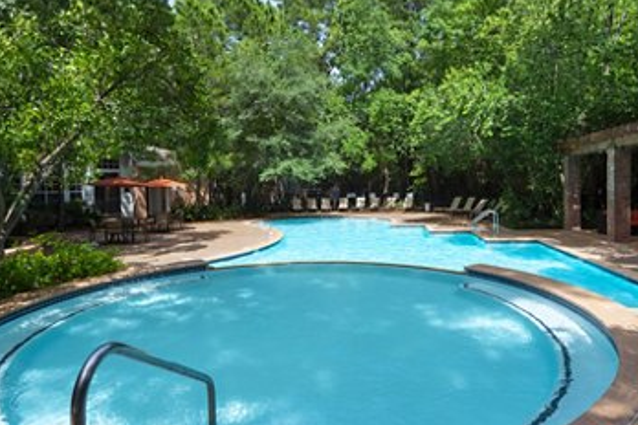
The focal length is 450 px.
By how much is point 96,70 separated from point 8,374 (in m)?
5.80

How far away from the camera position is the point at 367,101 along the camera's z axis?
87.3 feet

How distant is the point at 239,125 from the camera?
2111 centimetres

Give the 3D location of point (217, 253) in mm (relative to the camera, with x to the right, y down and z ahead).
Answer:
(-2697, 1091, 12350)

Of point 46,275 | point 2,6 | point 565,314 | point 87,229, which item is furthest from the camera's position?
point 87,229

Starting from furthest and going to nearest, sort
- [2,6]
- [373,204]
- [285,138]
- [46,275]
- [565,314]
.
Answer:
[373,204] > [285,138] > [2,6] > [46,275] > [565,314]

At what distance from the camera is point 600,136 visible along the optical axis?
40.6 ft

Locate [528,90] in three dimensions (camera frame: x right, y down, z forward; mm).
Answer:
(6977, -4050, 14618)

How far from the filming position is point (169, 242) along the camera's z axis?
1480cm

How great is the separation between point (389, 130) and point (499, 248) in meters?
13.6

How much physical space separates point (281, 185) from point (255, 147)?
716 centimetres

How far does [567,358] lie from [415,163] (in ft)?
72.5

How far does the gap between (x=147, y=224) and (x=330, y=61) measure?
19.8 metres

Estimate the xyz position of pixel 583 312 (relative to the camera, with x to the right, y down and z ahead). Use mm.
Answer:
(3677, 1374, 6128)

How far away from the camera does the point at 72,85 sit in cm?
769

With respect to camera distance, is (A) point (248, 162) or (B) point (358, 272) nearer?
(B) point (358, 272)

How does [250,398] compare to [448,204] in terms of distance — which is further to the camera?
[448,204]

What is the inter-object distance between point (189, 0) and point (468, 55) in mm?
13284

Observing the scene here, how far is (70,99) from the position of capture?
7.51 m

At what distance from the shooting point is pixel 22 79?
7.66 metres

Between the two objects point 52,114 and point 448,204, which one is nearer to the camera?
point 52,114

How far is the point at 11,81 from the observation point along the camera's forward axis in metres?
6.68

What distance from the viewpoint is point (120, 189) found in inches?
926
